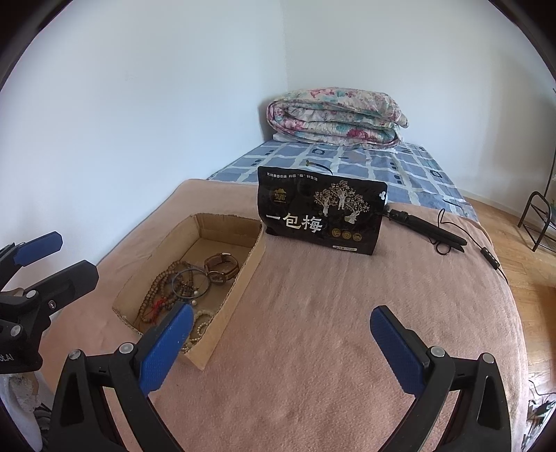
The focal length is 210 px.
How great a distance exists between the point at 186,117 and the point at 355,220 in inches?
25.01

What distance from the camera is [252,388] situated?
21.5 centimetres

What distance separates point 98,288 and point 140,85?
53.7 cm

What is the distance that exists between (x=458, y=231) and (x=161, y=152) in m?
0.872

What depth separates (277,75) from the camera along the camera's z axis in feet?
3.570

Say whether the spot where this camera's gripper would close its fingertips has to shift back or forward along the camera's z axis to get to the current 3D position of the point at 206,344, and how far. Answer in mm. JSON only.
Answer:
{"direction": "forward", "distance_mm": 99}

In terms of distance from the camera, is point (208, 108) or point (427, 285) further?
point (208, 108)

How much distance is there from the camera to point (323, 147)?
3.288 ft

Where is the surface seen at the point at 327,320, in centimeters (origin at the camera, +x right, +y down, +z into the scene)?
(7.0, 11.3, 28.8)

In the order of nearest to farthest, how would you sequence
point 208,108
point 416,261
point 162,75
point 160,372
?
point 160,372 < point 416,261 < point 162,75 < point 208,108

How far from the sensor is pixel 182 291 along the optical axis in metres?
0.330

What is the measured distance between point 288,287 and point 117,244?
1.566ft

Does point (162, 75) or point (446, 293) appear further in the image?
point (162, 75)

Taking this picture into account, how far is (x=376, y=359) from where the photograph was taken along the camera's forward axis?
230mm

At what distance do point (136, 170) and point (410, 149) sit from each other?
4.628 ft

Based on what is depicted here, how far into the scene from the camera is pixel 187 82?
0.528 meters

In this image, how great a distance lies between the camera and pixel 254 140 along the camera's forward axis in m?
1.061

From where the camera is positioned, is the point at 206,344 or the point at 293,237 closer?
the point at 206,344

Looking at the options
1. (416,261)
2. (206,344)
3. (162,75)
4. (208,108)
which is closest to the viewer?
(206,344)

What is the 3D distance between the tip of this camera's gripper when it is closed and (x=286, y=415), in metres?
0.175

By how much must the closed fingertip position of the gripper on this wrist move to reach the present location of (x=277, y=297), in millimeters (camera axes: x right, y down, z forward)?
(-4, 51, 196)

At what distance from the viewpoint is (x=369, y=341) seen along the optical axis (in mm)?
251

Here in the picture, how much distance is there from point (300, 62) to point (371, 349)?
65.76 inches

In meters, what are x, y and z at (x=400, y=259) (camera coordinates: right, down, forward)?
(0.236, 0.035, 0.368)

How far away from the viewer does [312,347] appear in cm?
25.7

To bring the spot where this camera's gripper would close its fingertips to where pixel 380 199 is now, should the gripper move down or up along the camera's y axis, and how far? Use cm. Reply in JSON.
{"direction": "up", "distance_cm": 10.6}

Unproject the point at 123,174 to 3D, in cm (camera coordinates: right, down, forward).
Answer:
(-41.7, -18.1, 44.2)
